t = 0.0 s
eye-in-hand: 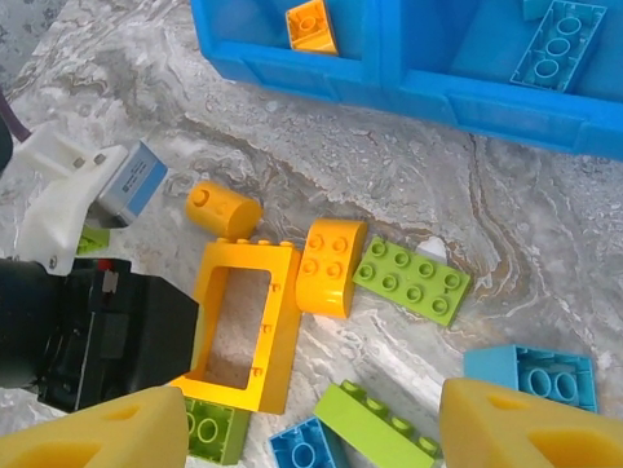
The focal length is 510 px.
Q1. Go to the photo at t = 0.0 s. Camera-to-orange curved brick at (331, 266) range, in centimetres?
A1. 30.7 centimeters

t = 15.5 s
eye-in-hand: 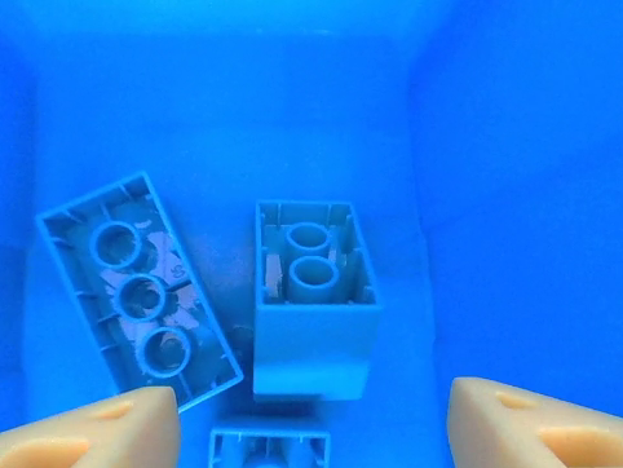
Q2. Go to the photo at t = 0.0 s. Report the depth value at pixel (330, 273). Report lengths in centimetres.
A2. 30.6 centimeters

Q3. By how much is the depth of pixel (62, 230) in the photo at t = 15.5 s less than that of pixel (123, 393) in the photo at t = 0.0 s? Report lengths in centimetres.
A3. 9.0 centimeters

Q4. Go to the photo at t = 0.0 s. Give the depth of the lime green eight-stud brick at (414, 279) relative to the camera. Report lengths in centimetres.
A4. 29.9 centimeters

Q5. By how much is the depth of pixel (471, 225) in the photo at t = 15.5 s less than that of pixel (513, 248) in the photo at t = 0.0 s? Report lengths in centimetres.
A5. 15.2 centimeters

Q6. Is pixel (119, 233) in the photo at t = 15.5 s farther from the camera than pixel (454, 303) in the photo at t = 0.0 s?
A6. No

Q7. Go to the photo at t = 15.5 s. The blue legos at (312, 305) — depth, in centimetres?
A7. 12.6 centimeters

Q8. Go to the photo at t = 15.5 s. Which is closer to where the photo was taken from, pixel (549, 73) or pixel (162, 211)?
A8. Pixel (549, 73)

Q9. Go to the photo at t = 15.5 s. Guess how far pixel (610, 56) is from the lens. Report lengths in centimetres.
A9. 8.4 centimeters

